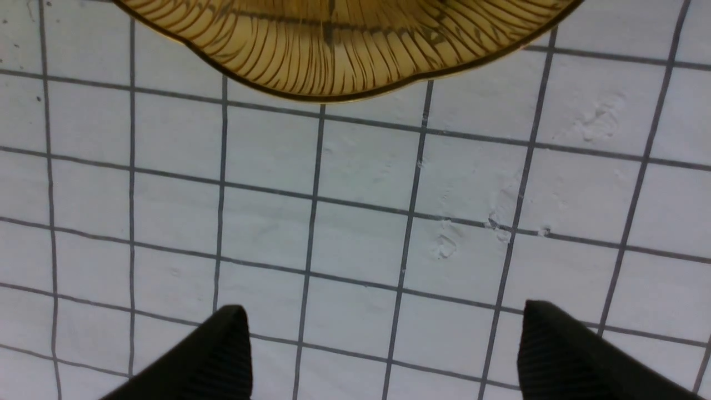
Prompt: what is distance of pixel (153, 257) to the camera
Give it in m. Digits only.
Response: 0.266

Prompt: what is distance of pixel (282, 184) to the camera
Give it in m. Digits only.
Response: 0.246

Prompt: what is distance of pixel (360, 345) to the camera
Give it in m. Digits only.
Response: 0.258

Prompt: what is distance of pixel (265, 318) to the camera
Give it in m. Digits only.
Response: 0.263

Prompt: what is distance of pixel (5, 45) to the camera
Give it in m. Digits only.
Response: 0.251

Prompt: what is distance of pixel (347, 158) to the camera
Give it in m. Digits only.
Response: 0.238

